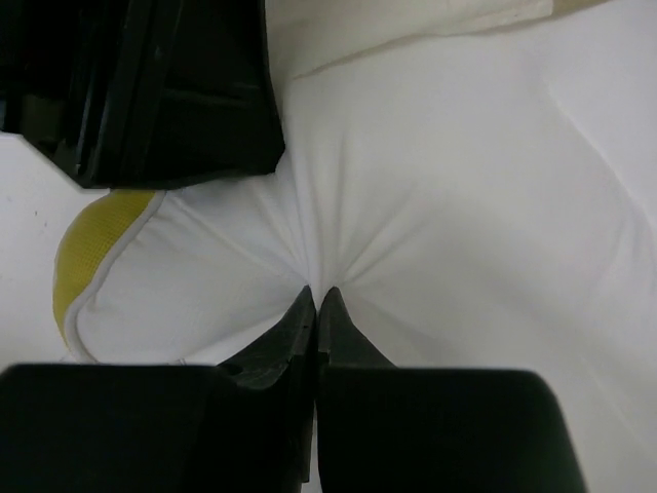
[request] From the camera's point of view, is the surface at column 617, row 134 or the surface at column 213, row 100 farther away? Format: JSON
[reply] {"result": "surface at column 617, row 134"}
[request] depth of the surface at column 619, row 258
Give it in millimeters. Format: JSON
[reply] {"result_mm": 225}
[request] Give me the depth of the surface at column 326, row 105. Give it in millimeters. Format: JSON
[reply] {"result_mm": 221}
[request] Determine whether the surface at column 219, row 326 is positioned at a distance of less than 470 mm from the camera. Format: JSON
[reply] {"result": true}
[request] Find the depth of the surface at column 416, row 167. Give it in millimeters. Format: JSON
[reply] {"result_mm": 223}
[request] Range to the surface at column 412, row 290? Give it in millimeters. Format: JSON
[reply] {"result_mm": 225}
